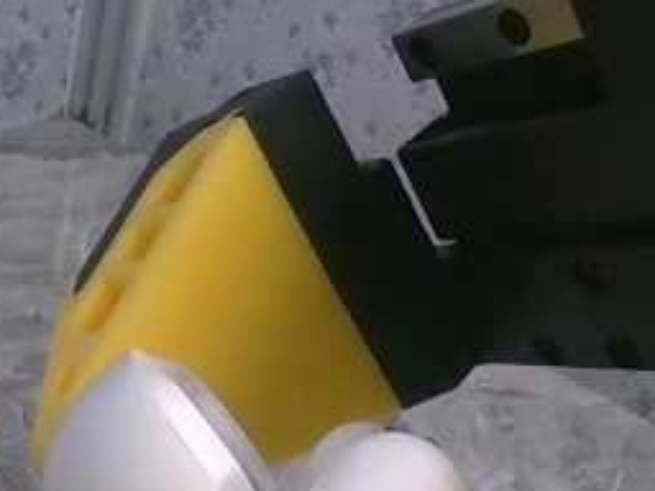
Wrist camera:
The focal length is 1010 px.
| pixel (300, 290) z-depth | 16.2 cm. |
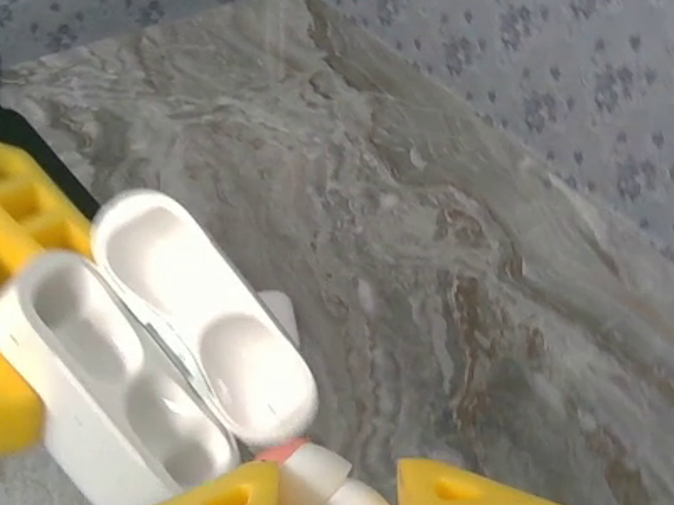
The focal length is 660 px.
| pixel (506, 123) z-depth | 70.2 cm. |
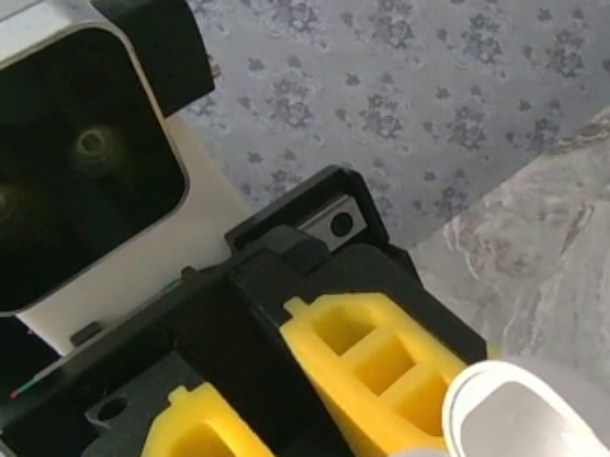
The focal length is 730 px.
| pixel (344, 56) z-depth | 66.6 cm. |
